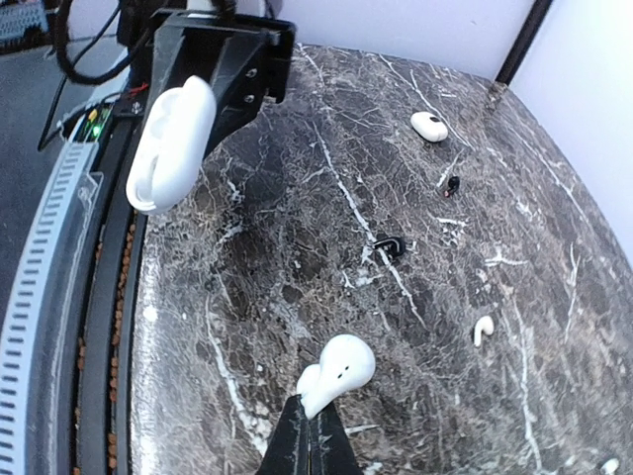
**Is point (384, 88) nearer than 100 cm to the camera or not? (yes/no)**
Yes

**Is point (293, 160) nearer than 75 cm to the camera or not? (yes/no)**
Yes

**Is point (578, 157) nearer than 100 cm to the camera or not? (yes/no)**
Yes

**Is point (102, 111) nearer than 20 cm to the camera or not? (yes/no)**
No

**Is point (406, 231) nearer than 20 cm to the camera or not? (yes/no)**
No

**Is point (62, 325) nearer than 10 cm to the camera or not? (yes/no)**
No

